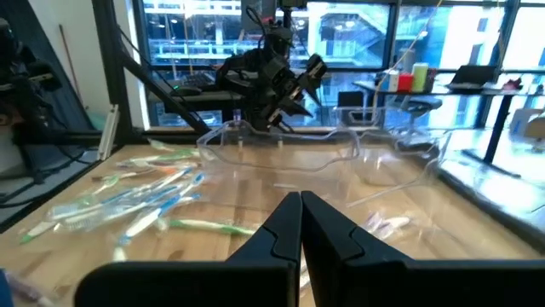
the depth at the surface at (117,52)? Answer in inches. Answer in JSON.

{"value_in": 25.4}

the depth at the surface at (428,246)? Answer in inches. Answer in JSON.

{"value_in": 14.4}

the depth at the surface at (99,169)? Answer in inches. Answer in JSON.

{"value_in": 22.4}

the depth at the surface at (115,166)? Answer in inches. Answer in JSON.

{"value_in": 22.8}

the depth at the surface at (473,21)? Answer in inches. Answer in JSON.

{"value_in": 142.5}

